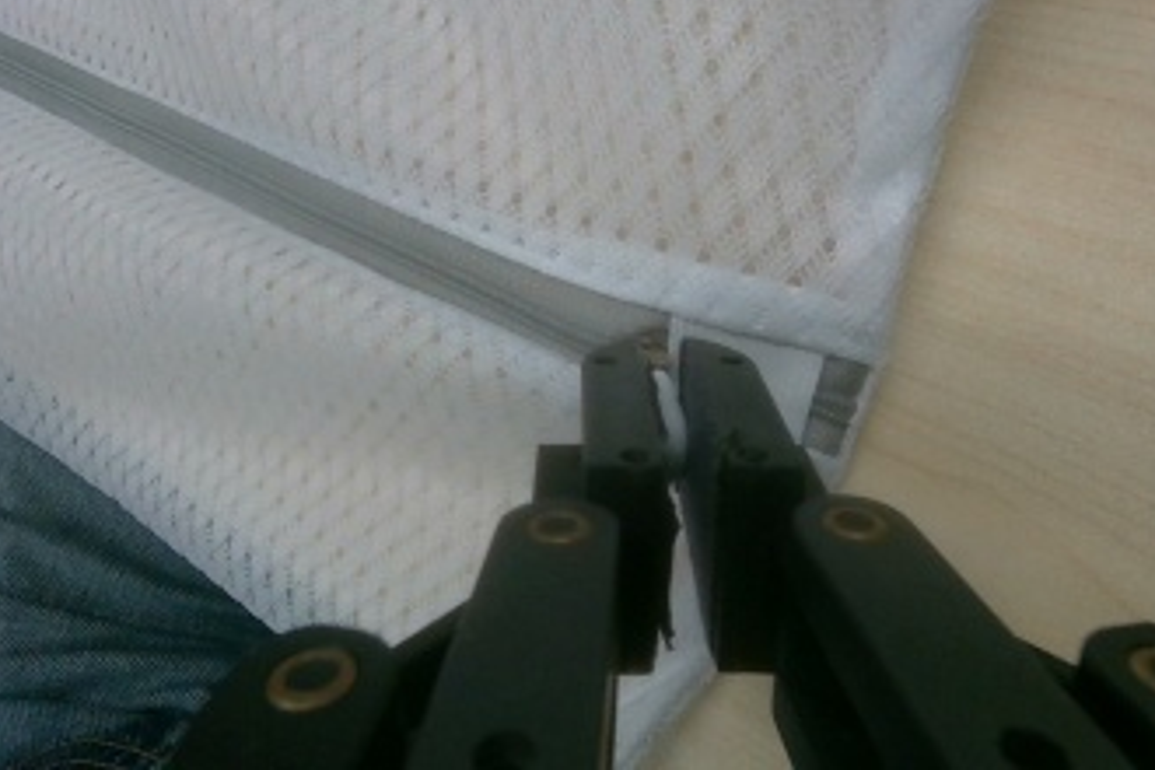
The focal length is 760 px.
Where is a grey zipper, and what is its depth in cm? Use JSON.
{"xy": [551, 309], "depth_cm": 16.6}
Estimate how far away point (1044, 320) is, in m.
0.124
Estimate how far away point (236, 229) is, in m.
0.196
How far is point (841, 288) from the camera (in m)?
0.126
